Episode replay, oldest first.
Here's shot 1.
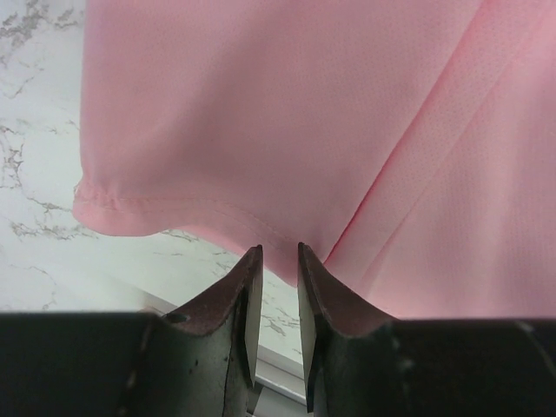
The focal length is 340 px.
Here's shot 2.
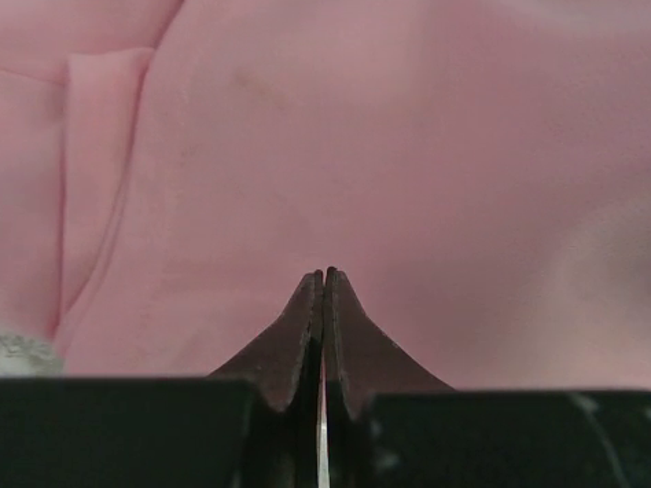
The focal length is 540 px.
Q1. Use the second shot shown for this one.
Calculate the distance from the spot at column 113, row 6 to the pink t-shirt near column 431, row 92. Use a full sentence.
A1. The spot at column 113, row 6 and the pink t-shirt near column 431, row 92 are 111 millimetres apart.

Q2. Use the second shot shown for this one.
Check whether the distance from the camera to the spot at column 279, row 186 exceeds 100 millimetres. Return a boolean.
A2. True

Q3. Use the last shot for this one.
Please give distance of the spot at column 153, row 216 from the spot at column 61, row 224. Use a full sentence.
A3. The vector from the spot at column 153, row 216 to the spot at column 61, row 224 has a length of 30 millimetres.

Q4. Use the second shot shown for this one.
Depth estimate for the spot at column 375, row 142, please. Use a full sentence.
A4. From where the picture was taken, the spot at column 375, row 142 is about 181 millimetres away.

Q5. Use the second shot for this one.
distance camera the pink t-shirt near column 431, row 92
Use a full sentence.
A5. The camera's distance to the pink t-shirt near column 431, row 92 comes out to 180 millimetres.

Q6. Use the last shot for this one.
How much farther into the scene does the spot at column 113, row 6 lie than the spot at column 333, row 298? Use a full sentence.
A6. The difference in camera distance, the spot at column 113, row 6 minus the spot at column 333, row 298, is 54 millimetres.

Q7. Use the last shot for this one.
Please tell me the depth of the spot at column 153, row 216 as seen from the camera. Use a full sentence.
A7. Judging by eye, the spot at column 153, row 216 is 180 millimetres from the camera.

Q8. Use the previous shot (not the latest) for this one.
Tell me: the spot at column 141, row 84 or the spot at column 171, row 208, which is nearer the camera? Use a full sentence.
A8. When the spot at column 141, row 84 and the spot at column 171, row 208 are compared by distance to the camera, the closer is the spot at column 141, row 84.

